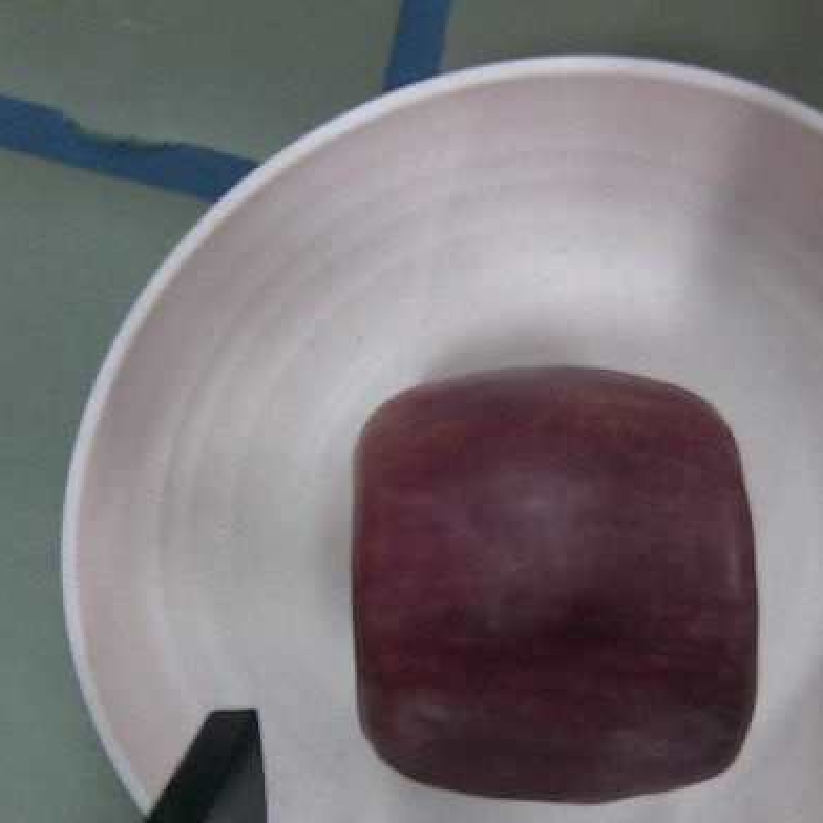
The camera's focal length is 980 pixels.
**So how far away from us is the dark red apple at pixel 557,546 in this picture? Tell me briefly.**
The camera is 13.4 centimetres from the dark red apple at pixel 557,546.

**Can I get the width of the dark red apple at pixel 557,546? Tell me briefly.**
My estimate is 5.7 centimetres.

